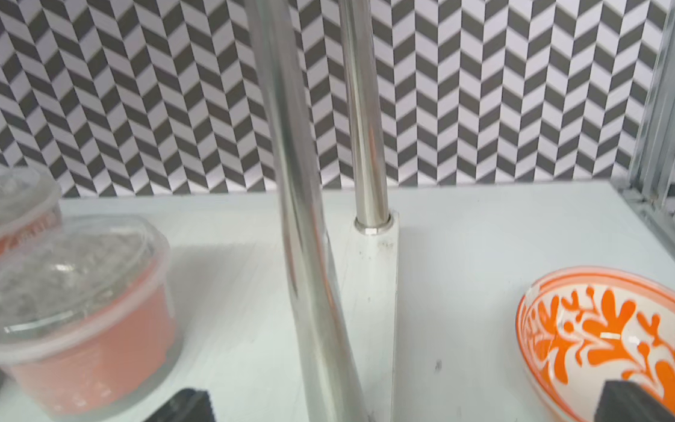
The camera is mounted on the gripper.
* **depth at the orange-and-white bowl at <634, 353>:** 24.9 cm
* **farther target (the spot at pixel <587, 66>, the spot at pixel <423, 359>):** the spot at pixel <587, 66>
* **camera-to-spot at pixel <56, 16> distance:** 43.9 cm
